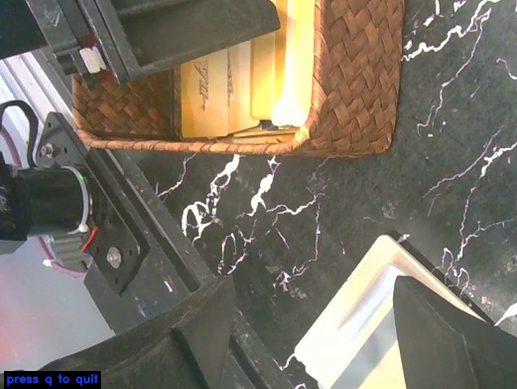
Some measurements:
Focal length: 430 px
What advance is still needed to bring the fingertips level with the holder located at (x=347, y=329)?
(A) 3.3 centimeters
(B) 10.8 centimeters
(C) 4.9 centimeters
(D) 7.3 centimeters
A

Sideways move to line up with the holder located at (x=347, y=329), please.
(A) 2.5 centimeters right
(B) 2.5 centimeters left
A

